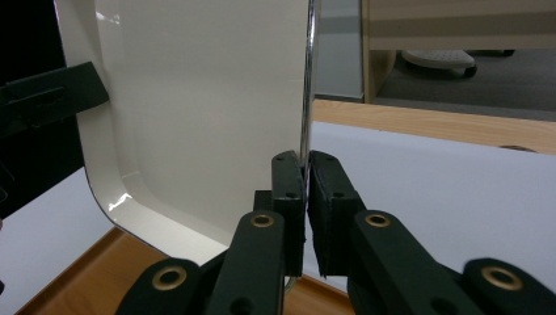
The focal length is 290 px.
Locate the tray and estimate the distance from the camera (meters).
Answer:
(197,99), 0.163 meters

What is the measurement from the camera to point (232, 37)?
0.128 meters

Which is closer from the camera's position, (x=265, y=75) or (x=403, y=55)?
(x=265, y=75)

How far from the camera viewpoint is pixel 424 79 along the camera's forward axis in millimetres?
1629

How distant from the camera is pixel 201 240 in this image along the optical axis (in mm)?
182

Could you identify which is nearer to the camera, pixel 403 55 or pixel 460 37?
pixel 460 37

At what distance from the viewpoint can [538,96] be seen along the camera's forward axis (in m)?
1.308

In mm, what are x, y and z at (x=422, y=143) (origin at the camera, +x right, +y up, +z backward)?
(172, 16, -334)

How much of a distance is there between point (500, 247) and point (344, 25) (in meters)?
1.260

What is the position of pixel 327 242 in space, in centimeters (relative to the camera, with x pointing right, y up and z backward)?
(1.4, -2.4, -7.9)

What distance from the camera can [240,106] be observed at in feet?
0.461

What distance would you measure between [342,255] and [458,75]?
187.0 centimetres

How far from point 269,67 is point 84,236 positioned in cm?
32.9

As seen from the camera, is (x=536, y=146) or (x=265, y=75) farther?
(x=536, y=146)

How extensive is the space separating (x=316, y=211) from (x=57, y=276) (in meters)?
0.309

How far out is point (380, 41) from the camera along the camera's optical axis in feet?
4.188

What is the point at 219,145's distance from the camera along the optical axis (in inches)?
6.41

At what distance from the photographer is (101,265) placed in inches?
11.26
